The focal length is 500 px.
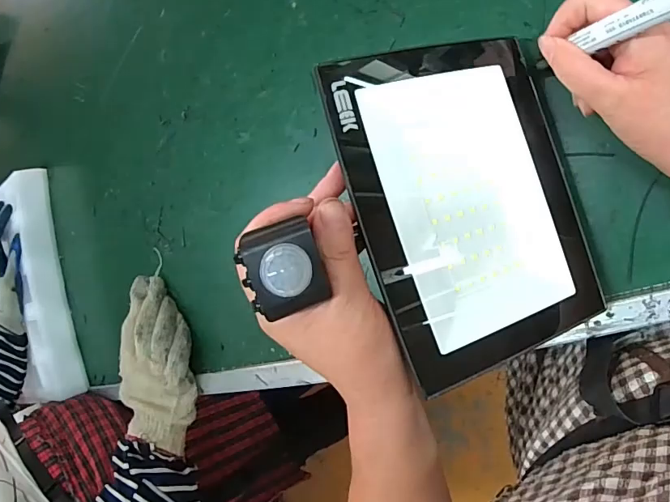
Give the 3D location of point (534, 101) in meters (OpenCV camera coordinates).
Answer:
(0.119, -0.094, 0.281)

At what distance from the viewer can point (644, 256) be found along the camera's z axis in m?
0.27

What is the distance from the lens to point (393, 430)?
0.27 m

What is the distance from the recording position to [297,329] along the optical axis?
249mm

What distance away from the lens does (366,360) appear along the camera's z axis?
244 millimetres

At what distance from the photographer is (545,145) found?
277 mm

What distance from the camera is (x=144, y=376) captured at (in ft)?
1.61

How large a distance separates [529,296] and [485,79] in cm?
13.4

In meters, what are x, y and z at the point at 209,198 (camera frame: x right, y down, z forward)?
(-0.123, -0.048, 0.468)

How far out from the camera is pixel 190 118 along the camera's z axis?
1.539 feet

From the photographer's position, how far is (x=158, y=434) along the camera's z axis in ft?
1.63

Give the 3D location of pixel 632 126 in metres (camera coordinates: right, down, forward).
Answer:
(0.146, -0.066, 0.213)

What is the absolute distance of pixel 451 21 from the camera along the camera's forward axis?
31.6 centimetres
